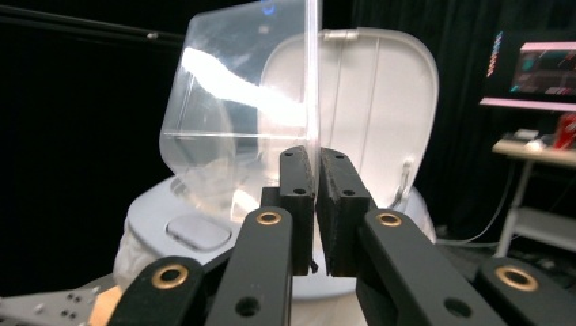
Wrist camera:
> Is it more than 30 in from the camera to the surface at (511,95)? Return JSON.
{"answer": true}
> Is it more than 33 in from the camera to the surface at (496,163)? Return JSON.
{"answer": true}
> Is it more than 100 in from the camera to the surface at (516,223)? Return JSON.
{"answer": false}
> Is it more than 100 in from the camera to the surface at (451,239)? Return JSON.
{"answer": false}
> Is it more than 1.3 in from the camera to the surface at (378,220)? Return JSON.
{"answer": true}
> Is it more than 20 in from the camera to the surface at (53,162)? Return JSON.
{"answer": true}
